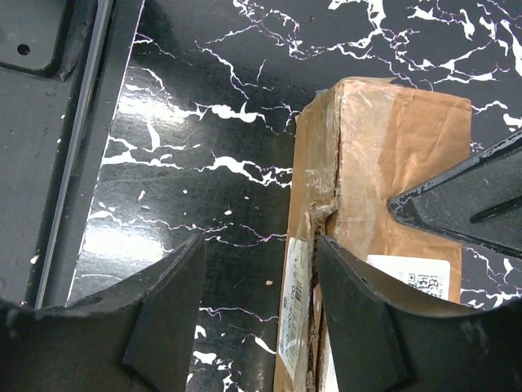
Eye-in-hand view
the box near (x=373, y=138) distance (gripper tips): 3 in
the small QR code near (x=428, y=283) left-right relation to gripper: right
